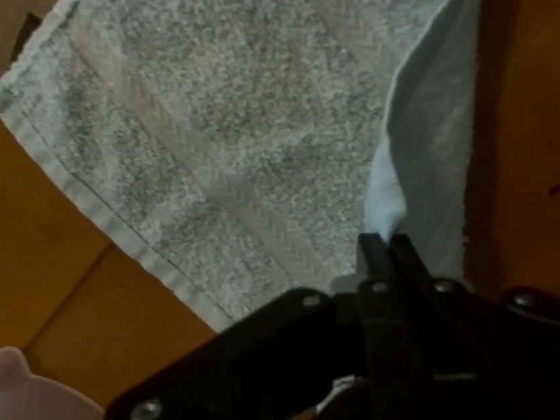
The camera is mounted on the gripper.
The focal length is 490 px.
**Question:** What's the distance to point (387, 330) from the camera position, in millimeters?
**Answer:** 101 mm, roughly.

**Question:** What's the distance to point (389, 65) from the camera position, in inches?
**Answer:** It's roughly 8.0 in from the lens.

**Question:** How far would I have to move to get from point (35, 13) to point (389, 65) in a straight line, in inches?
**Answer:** Around 47.5 in, point to point.

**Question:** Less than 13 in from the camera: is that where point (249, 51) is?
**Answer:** yes

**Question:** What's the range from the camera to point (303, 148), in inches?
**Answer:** It's roughly 8.8 in from the lens.

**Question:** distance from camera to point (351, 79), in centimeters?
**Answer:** I'd estimate 20.7 cm.

